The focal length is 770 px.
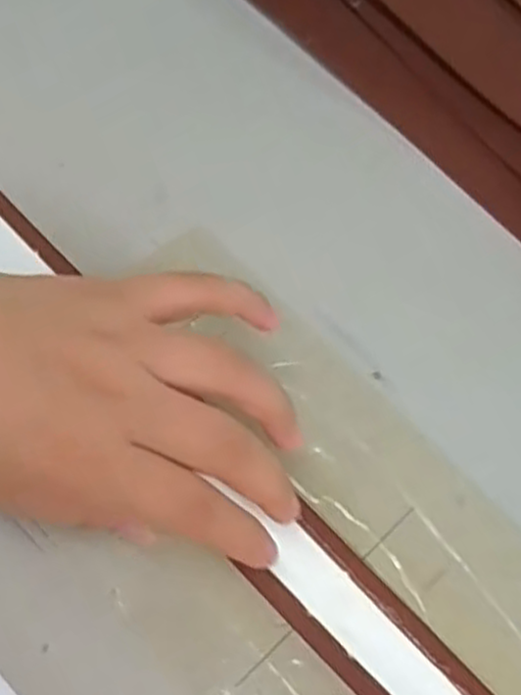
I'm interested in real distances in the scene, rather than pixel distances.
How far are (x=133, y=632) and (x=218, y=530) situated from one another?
6.0 cm

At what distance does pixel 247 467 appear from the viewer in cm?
24.9

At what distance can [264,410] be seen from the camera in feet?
0.852

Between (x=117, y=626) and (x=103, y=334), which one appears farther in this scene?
(x=117, y=626)

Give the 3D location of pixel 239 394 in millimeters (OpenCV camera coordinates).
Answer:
(-8, 16, 253)

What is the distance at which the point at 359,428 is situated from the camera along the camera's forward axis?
12.43 inches

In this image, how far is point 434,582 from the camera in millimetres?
296

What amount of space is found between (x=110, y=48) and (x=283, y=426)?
20.9 cm

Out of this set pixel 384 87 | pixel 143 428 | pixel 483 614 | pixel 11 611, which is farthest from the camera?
pixel 384 87

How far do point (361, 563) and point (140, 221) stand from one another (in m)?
0.168

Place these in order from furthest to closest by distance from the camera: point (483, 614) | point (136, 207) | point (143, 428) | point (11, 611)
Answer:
point (136, 207) → point (483, 614) → point (11, 611) → point (143, 428)

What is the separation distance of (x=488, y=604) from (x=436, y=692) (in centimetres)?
3.9

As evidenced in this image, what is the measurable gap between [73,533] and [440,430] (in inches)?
5.88

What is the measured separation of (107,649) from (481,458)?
0.532 ft

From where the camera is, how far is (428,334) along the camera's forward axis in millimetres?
331

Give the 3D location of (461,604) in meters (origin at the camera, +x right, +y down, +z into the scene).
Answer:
(0.072, 0.095, 0.295)

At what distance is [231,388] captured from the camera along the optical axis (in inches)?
9.92

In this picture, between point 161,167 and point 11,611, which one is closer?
point 11,611

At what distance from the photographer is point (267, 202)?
0.343m

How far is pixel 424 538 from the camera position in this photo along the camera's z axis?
0.302m

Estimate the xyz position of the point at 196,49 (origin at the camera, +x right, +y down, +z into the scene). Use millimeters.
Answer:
(-32, -138, 366)

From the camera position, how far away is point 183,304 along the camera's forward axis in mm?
261

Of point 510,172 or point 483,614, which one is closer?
point 483,614
